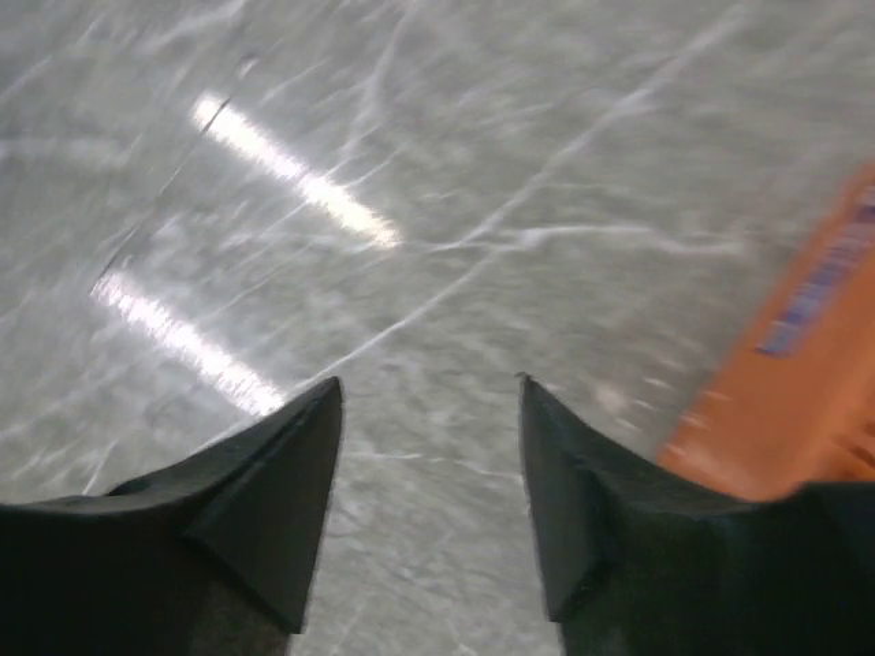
Along the tool axis, the orange basket near <782, 420> sits beyond the tool tip by 0.037 meters.
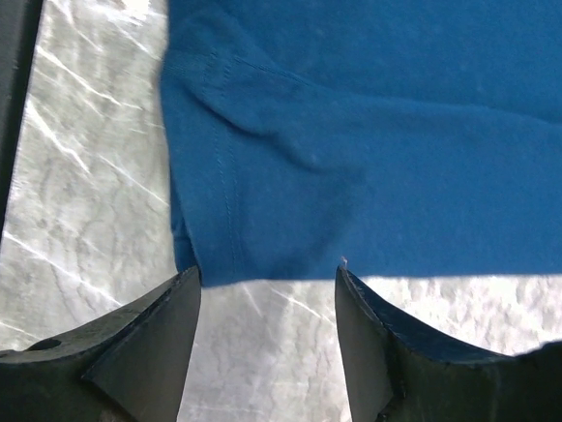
Along the tool axis, the blue cloth near <395, 135> sits beyond the tool tip by 0.061 meters.
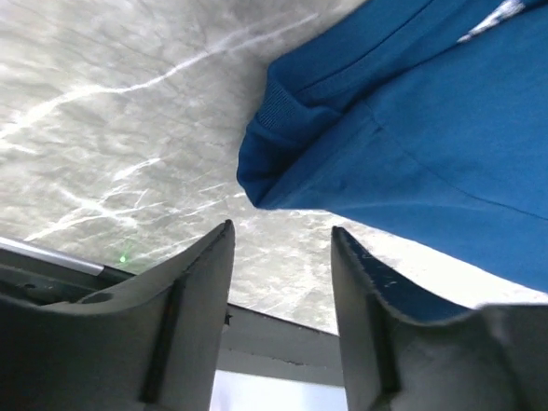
Along the tool axis, the blue cloth near <452, 145> sits beyond the tool tip by 0.055 meters.
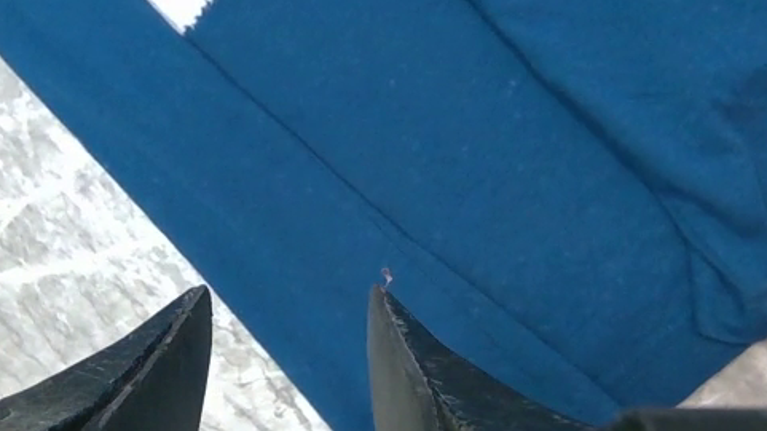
Along the tool axis, the blue cloth near <490, 77> sits beyond the tool tip by 0.137 meters.
